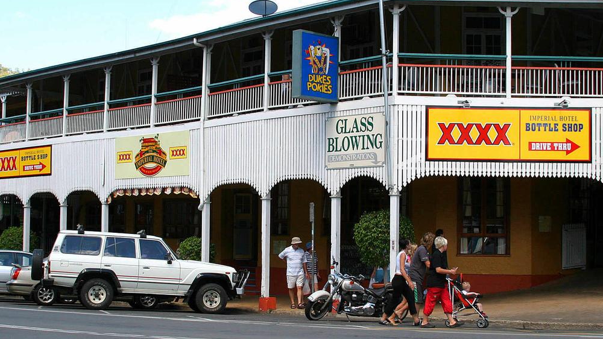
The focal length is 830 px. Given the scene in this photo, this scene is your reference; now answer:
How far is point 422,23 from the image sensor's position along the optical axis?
71.6 ft

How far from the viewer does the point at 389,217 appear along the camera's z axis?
19180mm

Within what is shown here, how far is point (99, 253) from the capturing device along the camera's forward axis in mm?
19328

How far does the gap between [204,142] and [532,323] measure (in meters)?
11.2

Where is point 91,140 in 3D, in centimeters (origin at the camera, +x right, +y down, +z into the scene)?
(-689, -94, 2753)

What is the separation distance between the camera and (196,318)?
17.7 metres

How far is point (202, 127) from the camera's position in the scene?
23.7m

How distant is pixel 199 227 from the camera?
94.2 ft

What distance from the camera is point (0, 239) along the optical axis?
3061 centimetres

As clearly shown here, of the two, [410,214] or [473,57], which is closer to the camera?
[473,57]

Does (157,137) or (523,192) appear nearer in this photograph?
(523,192)

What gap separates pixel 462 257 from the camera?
21524mm

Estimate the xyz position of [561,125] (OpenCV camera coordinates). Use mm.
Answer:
(5812, -976, 18482)

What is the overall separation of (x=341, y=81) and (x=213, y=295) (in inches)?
238

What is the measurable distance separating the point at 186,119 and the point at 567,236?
11219mm

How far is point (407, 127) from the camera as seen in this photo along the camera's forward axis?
18.8 metres

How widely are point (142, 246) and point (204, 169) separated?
4559 mm

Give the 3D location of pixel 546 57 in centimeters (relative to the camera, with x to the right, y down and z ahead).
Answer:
(555, -254, 1875)

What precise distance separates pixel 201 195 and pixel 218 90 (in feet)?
17.6

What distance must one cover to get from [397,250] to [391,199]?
3.68 ft
